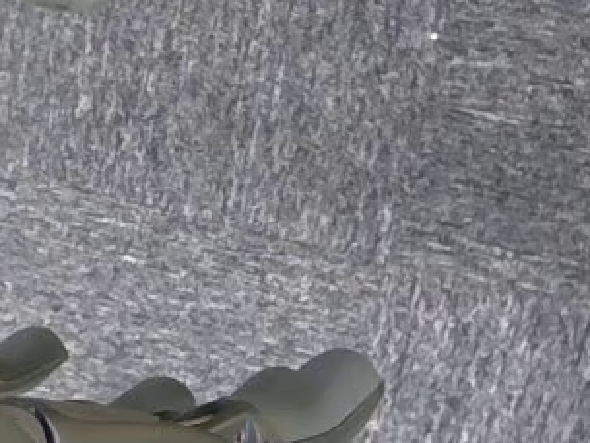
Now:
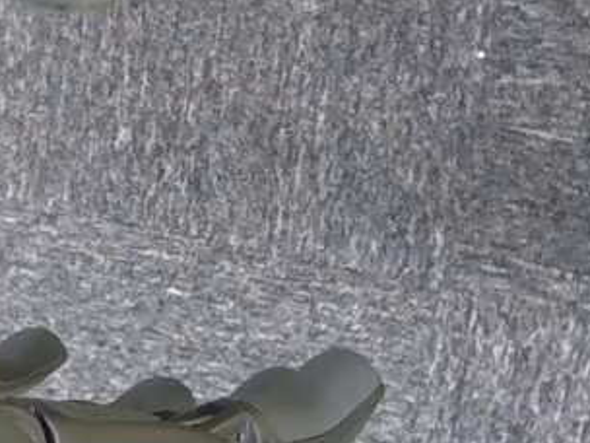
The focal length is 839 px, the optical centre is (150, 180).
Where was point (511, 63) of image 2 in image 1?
[463, 45]
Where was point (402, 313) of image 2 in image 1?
[349, 286]
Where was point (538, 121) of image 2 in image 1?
[486, 103]
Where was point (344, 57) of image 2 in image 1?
[302, 33]
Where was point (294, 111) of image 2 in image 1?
[251, 85]
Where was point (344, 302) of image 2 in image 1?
[293, 274]
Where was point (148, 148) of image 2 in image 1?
[108, 117]
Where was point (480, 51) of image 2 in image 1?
[433, 32]
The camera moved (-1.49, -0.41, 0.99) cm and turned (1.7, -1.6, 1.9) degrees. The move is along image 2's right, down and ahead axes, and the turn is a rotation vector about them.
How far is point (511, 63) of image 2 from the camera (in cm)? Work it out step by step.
In image 1: (463, 45)
Lens distortion: small
Corrected for the turn = (463, 45) rotated by (-1.7, 1.6, -1.9) degrees = (484, 58)
Parallax in x = 484 − 511 = -27 px
Pixels from centre = 484 − 150 = 334 px
Depth = (focal length × move right − pixels from centre × move ahead) ÷ parallax = (839 × (-1.49) − 334 × 0.99) ÷ (-27) = (-1250.11 − 330.66) ÷ (-27) = -1580.77 ÷ (-27) = 58.5 cm
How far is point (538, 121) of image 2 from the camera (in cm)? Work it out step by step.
In image 1: (486, 103)
Lens distortion: small
Corrected for the turn = (486, 103) rotated by (-1.7, 1.6, -1.9) degrees = (510, 116)
Parallax in x = 510 − 538 = -28 px
Pixels from centre = 510 − 150 = 360 px
Depth = (focal length × move right − pixels from centre × move ahead) ÷ parallax = (839 × (-1.49) − 360 × 0.99) ÷ (-28) = (-1250.11 − 356.4) ÷ (-28) = -1606.51 ÷ (-28) = 57.4 cm
